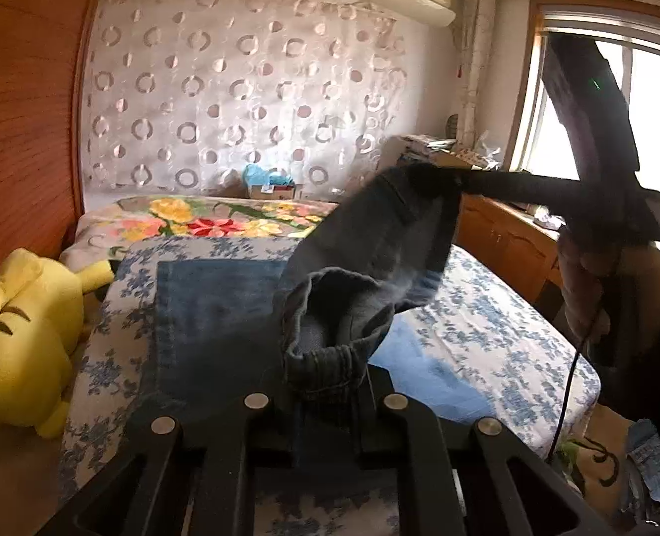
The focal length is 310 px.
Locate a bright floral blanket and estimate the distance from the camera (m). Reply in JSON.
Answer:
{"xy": [195, 217], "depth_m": 1.179}

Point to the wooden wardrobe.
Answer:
(12, 133)

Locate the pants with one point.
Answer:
(325,332)

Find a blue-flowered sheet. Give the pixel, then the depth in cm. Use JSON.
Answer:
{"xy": [483, 332], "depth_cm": 40.6}

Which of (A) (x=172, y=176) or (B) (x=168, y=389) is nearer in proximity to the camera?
(B) (x=168, y=389)

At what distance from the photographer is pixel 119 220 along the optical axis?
91.6cm

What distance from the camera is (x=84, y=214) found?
34.42 inches

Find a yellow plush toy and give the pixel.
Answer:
(22, 342)

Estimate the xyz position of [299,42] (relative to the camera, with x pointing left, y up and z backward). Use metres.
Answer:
(0.202, 1.525, -1.665)

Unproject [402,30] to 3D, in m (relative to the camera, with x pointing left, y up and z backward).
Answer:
(-0.561, 1.828, -1.798)

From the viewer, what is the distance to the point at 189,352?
10.01 inches

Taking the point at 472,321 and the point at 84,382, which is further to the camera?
the point at 472,321

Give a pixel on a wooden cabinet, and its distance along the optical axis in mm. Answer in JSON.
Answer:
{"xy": [508, 237], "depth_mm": 1476}

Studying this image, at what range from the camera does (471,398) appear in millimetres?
283

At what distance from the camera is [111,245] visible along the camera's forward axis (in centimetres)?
75.7

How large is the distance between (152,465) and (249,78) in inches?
84.99

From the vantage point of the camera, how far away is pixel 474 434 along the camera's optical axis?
6.3cm

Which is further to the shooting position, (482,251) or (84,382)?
(482,251)

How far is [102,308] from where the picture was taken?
295 millimetres

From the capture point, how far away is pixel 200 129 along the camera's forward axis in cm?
176.9

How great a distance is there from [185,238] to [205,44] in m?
1.79

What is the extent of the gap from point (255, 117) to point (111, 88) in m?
1.06

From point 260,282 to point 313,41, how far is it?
2.07 m
